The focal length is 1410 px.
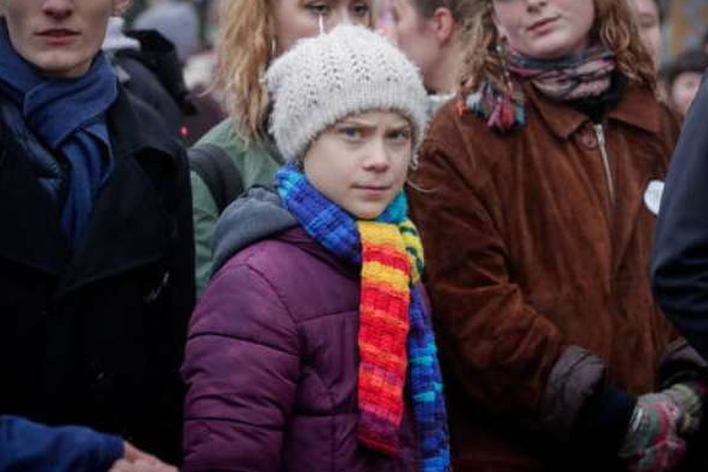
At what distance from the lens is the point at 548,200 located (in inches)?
142

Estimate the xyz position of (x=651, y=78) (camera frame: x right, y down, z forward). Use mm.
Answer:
(821, -435, 3884)

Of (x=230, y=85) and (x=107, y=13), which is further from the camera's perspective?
(x=230, y=85)

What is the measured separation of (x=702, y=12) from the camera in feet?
41.4

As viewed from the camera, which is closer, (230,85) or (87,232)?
(87,232)

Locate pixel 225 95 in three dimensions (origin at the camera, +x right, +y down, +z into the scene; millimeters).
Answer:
(-356, -392, 3928)

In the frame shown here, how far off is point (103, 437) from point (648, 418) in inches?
61.0

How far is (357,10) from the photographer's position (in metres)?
4.00

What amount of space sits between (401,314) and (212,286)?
16.1 inches

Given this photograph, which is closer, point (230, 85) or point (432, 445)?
point (432, 445)

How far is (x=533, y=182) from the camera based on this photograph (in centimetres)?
363

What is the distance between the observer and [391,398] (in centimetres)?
295

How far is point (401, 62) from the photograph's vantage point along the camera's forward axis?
328 cm

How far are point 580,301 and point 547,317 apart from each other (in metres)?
0.09

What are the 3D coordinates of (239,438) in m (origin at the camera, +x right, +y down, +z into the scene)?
(-0.23, 0.40, 2.80)

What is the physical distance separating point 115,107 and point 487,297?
104 centimetres

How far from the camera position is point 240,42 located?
12.9 ft

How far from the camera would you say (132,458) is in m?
2.38

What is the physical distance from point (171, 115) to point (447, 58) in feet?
3.52

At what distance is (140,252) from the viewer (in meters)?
2.88

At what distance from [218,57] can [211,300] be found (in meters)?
1.25
